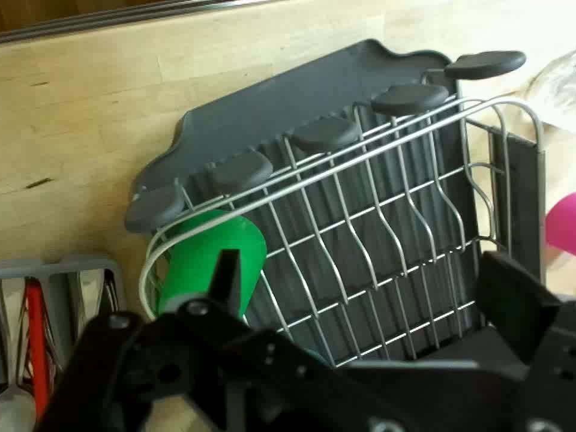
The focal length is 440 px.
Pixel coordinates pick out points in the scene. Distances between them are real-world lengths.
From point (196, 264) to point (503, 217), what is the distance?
29.6cm

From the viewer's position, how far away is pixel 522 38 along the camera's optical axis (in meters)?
0.427

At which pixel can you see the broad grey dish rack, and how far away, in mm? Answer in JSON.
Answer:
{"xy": [527, 197], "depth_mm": 387}

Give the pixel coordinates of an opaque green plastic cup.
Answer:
(210,252)

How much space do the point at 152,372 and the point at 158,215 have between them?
0.160m

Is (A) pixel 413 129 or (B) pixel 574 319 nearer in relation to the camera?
(B) pixel 574 319

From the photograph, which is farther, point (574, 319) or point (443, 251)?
point (443, 251)

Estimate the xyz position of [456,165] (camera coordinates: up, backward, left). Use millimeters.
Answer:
(47, -417, -157)

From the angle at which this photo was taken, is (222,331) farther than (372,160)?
No

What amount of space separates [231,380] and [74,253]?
13.86 inches

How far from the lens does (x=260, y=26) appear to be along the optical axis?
357mm

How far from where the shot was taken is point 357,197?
1.319 feet

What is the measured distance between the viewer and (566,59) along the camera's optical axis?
17.42 inches

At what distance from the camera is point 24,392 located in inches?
16.35

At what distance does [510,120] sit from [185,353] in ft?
1.509

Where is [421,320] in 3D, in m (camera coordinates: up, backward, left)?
(-0.117, -0.497, -0.149)

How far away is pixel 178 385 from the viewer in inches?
4.48

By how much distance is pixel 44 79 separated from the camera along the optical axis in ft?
1.081

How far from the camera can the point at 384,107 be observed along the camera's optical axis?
29.3 cm
